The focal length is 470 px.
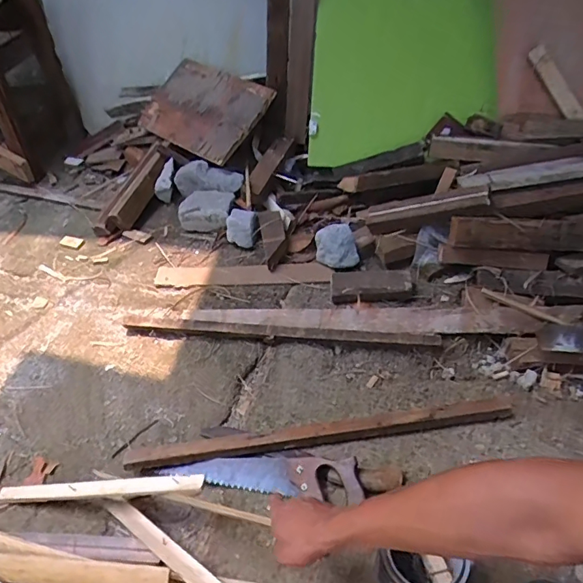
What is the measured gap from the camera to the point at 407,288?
1.027 m

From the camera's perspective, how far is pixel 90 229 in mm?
1251

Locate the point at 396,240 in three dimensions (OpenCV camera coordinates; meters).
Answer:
(0.243, -0.118, 1.098)

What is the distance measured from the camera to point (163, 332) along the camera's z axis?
3.328ft

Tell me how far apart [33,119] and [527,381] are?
1595 millimetres

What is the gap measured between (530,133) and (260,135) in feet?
2.305

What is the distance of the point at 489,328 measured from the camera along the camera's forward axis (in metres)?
0.977

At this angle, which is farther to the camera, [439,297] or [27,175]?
[27,175]

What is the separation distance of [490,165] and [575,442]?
2.375 feet

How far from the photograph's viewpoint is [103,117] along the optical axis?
154.3 cm

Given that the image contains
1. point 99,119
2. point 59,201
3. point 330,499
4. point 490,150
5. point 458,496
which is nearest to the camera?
point 458,496

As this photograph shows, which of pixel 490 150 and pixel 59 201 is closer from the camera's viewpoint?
pixel 490 150

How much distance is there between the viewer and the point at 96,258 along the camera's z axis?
3.887 ft

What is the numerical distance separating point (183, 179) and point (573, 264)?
3.140ft

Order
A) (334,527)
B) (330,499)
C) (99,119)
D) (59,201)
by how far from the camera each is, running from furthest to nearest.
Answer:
(99,119) → (59,201) → (330,499) → (334,527)

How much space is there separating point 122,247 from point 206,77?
0.512m

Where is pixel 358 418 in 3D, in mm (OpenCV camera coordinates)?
(119, 226, 847)

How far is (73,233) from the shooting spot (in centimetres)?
125.3

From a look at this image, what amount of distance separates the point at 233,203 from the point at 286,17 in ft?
1.518

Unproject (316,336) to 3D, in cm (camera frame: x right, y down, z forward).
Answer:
(5.1, 9.0, 95.9)

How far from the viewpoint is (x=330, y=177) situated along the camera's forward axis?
1.235 m

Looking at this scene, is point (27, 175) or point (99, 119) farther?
point (99, 119)

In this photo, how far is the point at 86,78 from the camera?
4.837 feet
